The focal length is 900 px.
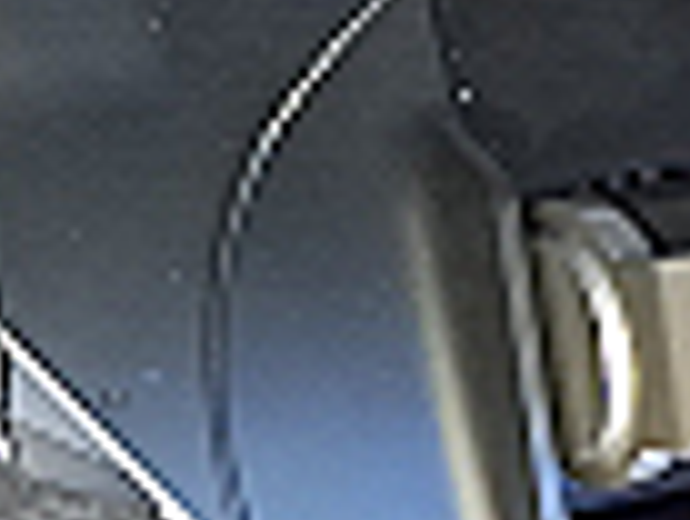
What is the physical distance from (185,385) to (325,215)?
0.101 m

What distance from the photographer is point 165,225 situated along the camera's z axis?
0.402 meters

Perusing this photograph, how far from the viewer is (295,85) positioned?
427 mm

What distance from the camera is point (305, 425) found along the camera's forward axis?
0.401 m

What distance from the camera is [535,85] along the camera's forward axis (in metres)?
0.488

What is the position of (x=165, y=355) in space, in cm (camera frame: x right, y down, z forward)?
(-7.9, 4.2, 39.2)

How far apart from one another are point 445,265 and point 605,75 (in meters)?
0.161

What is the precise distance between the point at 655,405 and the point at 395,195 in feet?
0.512

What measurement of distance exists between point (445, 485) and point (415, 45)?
210 mm

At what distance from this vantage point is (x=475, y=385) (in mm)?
408

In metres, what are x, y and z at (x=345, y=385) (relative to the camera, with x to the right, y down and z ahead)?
(0.000, 0.057, 0.408)

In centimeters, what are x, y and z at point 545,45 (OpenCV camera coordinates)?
(10.6, -11.4, 49.6)

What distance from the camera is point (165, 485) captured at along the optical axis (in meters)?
0.382

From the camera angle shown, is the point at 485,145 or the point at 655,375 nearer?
the point at 655,375

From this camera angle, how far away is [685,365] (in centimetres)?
32.0

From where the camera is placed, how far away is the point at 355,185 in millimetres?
426

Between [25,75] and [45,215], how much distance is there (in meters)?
0.062

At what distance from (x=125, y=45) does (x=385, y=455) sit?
219 mm

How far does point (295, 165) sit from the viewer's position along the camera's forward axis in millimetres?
420
